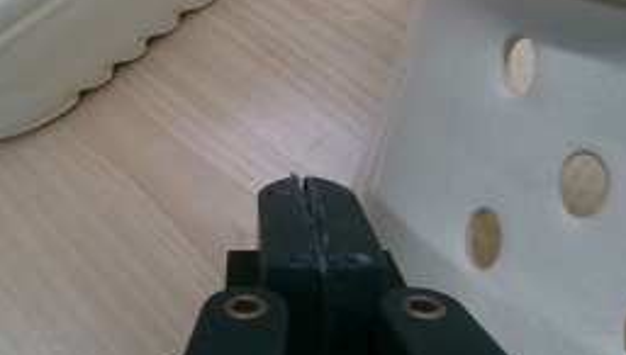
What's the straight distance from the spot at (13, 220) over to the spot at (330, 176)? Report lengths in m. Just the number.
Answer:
0.107
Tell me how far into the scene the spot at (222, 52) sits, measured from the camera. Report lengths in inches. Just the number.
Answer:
7.3
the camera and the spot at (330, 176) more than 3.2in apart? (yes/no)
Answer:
Yes.
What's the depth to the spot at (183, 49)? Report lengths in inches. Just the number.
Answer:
7.4
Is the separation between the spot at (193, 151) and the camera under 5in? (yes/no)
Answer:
No.
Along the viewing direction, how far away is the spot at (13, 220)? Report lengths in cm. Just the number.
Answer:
16.8
